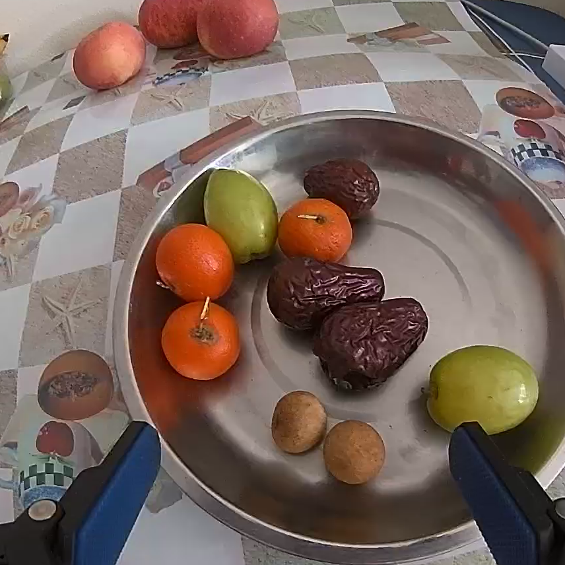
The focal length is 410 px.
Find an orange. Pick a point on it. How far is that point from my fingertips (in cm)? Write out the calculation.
Where the fingertips would meet: at (305, 428), depth ≈ 12.9 cm
Orange: at (312, 228), depth ≈ 18.8 cm
Forward = object depth - fingertip depth = 18.8 - 12.9 = 5.9 cm
Right of the fingertips ≈ 0.4 cm
Down from the fingertips ≈ -7.8 cm
Distance = √(forward² + right² + down²) = √(5.9² + 0.4² + (-7.8)²) = 9.8 cm
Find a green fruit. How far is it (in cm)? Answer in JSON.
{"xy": [488, 386], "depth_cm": 14.4}
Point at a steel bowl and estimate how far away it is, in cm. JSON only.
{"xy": [459, 233], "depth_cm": 21.3}
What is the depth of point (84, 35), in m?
0.370
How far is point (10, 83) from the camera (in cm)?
34.6
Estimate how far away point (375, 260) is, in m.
0.212
